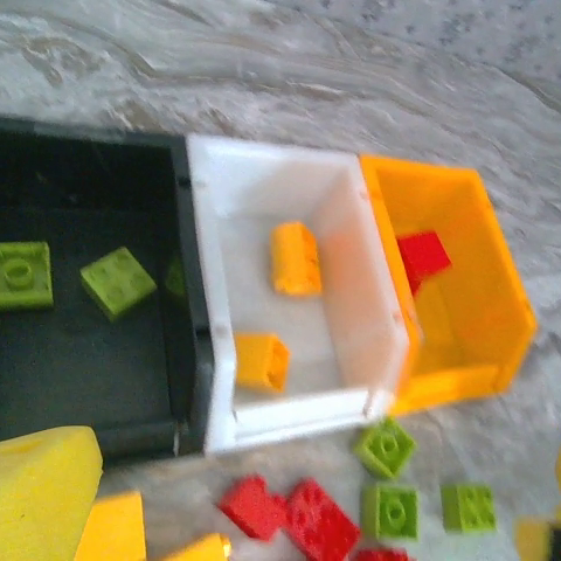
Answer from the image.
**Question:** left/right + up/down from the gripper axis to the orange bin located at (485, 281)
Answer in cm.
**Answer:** 12.9 cm to the right, 8.8 cm down.

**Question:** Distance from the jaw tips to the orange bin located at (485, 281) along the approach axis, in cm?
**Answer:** 26.7 cm.

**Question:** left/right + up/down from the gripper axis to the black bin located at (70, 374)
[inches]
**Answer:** 5.9 in to the left, 3.6 in down.

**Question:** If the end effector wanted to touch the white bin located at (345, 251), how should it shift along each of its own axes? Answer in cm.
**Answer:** 1.3 cm to the right, 5.1 cm down, 23.7 cm forward.

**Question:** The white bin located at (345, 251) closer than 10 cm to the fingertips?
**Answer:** No.

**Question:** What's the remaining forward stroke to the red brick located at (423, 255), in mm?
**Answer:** 242 mm.

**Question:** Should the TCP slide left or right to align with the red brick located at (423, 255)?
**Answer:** Right.

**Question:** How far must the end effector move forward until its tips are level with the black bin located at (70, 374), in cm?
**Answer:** 14.5 cm.

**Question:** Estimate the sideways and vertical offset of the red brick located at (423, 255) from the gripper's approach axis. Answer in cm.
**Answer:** 7.0 cm to the right, 5.5 cm down.

